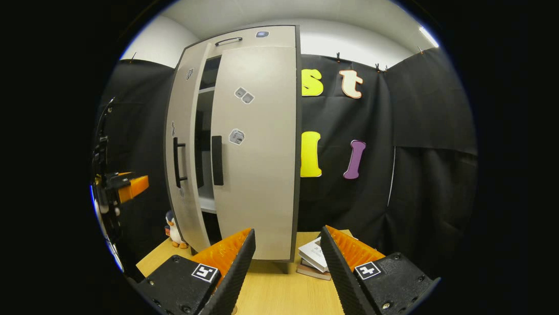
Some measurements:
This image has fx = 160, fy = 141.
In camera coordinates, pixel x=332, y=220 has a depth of 38.6in.
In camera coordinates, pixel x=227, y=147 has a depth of 16.7in.
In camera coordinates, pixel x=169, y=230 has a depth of 24.5in.
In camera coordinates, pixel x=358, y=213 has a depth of 38.1in.
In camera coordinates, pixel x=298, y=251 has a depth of 23.6in.
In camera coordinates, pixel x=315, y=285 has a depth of 14.0in.
